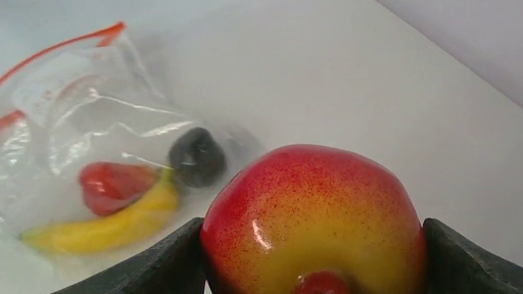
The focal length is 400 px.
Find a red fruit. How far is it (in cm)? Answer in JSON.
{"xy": [313, 237], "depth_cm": 10.4}
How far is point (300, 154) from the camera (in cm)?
12.0
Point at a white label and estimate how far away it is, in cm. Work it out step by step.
Location: (43, 85)
Opposite edges: (24, 112), (75, 54)
Apparent span = √((75 − 24)² + (112 − 54)²) = 77 px
Physical span ≈ 8.4 cm
Depth = focal length × physical span ÷ apparent span = 400 × 8.4 ÷ 77 = 43.6 cm
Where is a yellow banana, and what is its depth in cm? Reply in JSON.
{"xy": [138, 222], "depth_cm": 40.3}
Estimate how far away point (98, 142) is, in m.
0.475
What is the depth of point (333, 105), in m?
0.541
